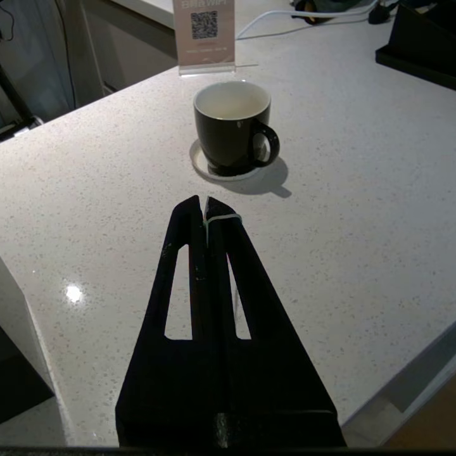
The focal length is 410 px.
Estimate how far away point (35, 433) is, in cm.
35.3
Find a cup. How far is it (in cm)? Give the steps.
Location: (233, 102)
Endpoints: (227, 81), (245, 173)
Size in the image = sqrt((245 - 227)^2 + (173 - 81)^2) = 94 px
True size ≈ 11.7 cm
Distance = focal length * true size / size in the image = 410 * 11.7 / 94 = 51.0 cm
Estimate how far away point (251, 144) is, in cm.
49.5
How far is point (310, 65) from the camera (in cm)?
70.4
